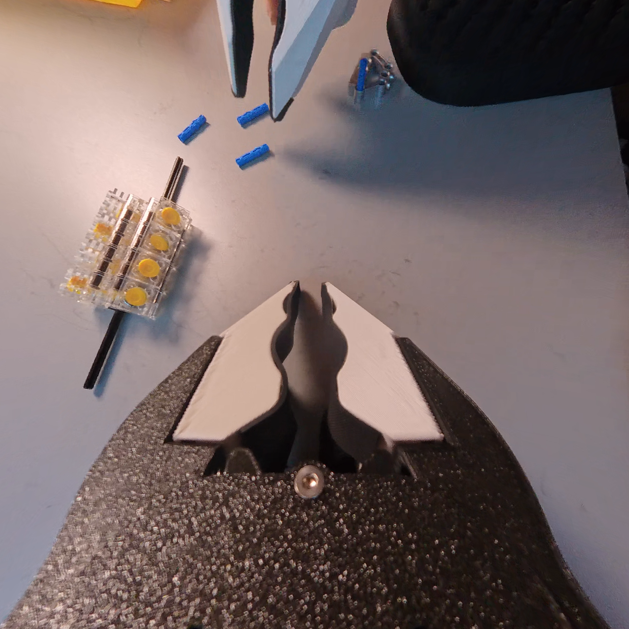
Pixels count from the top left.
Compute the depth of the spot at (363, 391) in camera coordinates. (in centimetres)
7.6 centimetres
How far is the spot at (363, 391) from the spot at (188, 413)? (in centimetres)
4.8 centimetres
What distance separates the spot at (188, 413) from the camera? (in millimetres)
69 millimetres
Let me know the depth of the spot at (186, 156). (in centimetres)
18.3 centimetres
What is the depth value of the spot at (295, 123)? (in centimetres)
18.8 centimetres
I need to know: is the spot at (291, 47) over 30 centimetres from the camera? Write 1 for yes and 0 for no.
0
